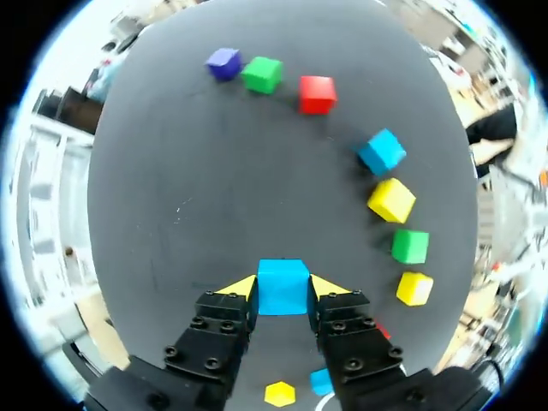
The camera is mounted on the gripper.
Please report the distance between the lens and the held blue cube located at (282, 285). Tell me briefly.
The depth of the held blue cube located at (282, 285) is 100 millimeters.
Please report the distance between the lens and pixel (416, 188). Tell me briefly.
The depth of pixel (416, 188) is 169 millimeters.
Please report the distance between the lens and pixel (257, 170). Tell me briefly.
The depth of pixel (257, 170) is 174 millimeters.
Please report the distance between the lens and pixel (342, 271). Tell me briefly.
The depth of pixel (342, 271) is 171 millimeters.
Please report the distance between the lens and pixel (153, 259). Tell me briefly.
The depth of pixel (153, 259) is 175 millimeters.
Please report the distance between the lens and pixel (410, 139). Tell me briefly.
The depth of pixel (410, 139) is 169 millimeters.
